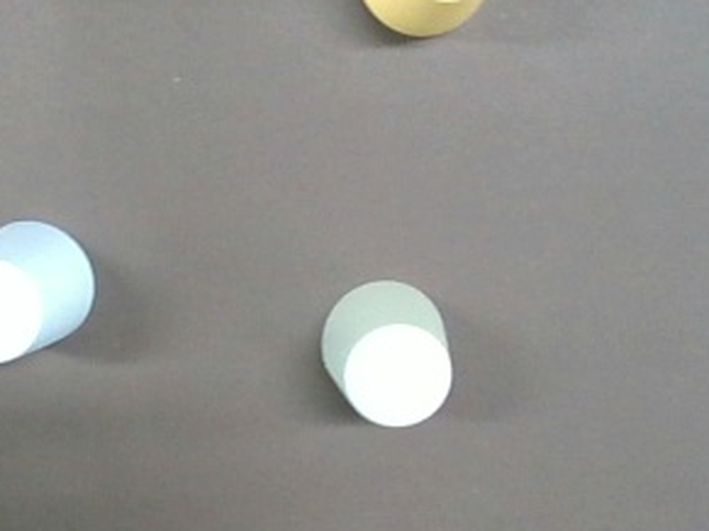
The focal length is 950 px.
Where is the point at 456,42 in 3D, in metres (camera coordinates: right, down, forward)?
(0.057, -0.127, 0.564)

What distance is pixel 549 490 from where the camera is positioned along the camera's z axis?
606 mm

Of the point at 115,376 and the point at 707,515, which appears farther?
the point at 707,515

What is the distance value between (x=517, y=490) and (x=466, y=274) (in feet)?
0.476

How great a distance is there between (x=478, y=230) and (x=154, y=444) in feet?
0.787

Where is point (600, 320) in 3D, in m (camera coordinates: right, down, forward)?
(0.149, 0.035, 0.593)

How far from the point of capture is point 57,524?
0.583 m

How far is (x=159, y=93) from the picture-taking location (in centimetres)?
55.3

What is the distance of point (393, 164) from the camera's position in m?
0.570

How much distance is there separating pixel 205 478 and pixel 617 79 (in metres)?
0.345

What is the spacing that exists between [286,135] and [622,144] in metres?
0.198

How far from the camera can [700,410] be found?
60.7 cm

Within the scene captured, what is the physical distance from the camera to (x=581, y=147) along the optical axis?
1.897 feet

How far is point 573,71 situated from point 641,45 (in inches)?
1.62

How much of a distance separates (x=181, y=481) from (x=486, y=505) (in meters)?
0.196

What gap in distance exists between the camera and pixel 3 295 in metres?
0.471

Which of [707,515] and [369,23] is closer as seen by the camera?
[369,23]

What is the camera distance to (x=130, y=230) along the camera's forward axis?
562 millimetres

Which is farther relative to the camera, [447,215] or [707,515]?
[707,515]

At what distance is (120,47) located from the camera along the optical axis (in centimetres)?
54.8

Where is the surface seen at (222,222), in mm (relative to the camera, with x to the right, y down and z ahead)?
(-80, -25, 566)
